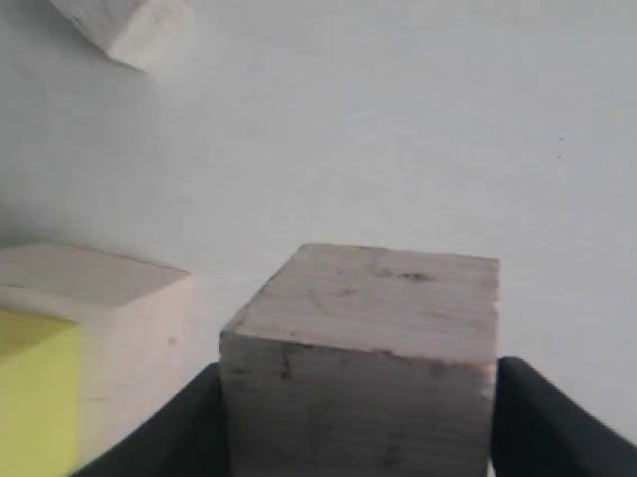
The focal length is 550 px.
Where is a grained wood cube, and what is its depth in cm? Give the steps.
Position in the image: (357, 359)
Opposite edges: (224, 389), (492, 397)
Size in the image = sqrt((492 - 224)**2 + (397 - 389)**2) = 268 px
Real size ~ 4.6 cm
Distance = focal length * real size / size in the image = 550 * 4.6 / 268 = 9.4 cm
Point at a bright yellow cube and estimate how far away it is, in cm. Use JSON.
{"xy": [38, 345], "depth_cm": 19.2}
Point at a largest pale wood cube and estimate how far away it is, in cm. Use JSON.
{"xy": [128, 303], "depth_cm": 22.4}
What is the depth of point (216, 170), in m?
0.274
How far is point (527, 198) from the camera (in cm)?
26.2
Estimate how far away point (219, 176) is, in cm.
27.5
